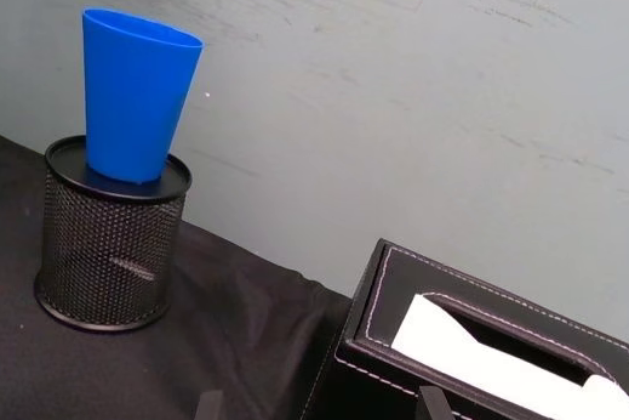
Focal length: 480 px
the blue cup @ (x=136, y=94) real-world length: 9 cm
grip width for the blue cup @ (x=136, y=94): 5 cm
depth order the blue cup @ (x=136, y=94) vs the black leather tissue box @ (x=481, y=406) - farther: the blue cup
